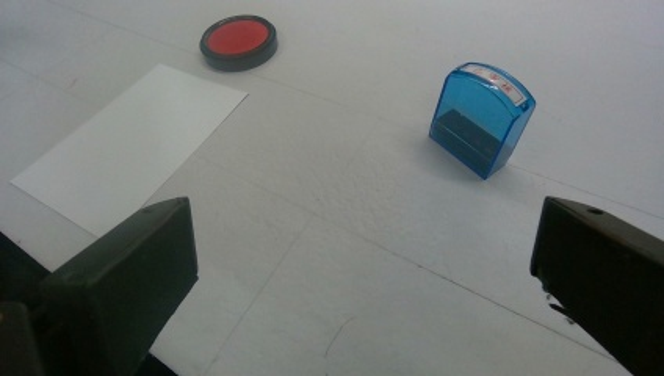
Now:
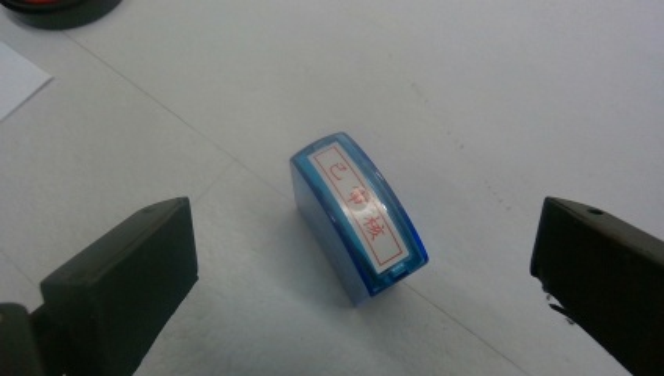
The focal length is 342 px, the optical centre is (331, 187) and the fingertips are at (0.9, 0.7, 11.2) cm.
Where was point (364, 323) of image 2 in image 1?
[494, 188]
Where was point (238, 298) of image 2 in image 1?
[409, 185]
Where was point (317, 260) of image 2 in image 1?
[451, 160]
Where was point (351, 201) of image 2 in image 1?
[492, 79]
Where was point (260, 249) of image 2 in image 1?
[414, 159]
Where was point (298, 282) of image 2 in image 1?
[444, 172]
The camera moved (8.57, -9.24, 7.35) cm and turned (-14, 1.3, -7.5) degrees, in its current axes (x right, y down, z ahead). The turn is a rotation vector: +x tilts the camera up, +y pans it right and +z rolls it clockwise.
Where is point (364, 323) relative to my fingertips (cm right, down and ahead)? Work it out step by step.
In image 1: (494, 188)
Lens distortion: small
With the camera's turn undone = (494, 188) rotated by (14, -1.3, 7.5) degrees = (492, 125)
Parallax in y = 125 − 323 = -198 px
Pixels from centre = 125 − 187 = -62 px
Depth = (focal length × move down − pixels from centre × move ahead) / parallax = (342 × (-9.24) − (-62) × 7.35) / (-198) = (-3160.08 − (-455.7)) / (-198) = -2704.38 / (-198) = 13.7 cm
Right of the camera = (x − centre x) × depth / focal length = (364 − 331) × 13.7 / 342 = 1.3 cm
Down from the camera = (y − centre y) × depth / focal length = (323 − 187) × 13.7 / 342 = 5.4 cm
Offset = (right, down, depth) − fingertips = (1.3, 5.4, 13.7) − (0.9, 0.7, 11.2) = (0.4, 4.7, 2.5) cm
Would closing now pinch that exact spot? no
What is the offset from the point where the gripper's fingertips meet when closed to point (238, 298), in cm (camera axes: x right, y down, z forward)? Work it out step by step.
In image 1: (409, 185)
Lens distortion: small
With the camera's turn undone = (409, 185) rotated by (14, -1.3, 7.5) degrees = (408, 110)
Parallax in y = 110 − 298 = -188 px
Pixels from centre = 110 − 187 = -77 px
Depth = (focal length × move down − pixels from centre × move ahead) / parallax = (342 × (-9.24) − (-77) × 7.35) / (-188) = (-3160.08 − (-565.95)) / (-188) = -2594.13 / (-188) = 13.8 cm
Right of the camera = (x − centre x) × depth / focal length = (238 − 331) × 13.8 / 342 = -3.8 cm
Down from the camera = (y − centre y) × depth / focal length = (298 − 187) × 13.8 / 342 = 4.5 cm
Offset = (right, down, depth) − fingertips = (-3.8, 4.5, 13.8) − (0.9, 0.7, 11.2) = (-4.7, 3.8, 2.6) cm
Would closing now pinch that exact spot? no
